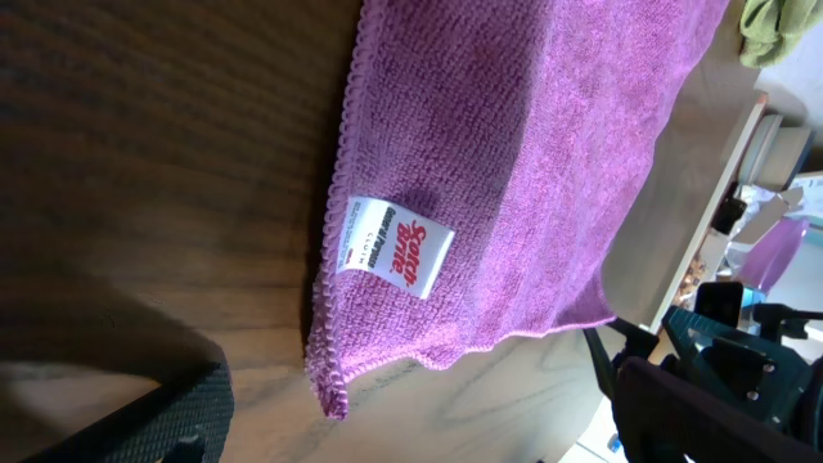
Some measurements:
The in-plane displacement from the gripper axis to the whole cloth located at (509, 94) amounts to 1 in right and 2 in up.
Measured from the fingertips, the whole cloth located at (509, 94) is 3 in away.
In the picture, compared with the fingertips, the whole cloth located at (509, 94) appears higher.
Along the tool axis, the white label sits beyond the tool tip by 1 in.
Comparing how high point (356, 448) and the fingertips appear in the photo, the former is lower.
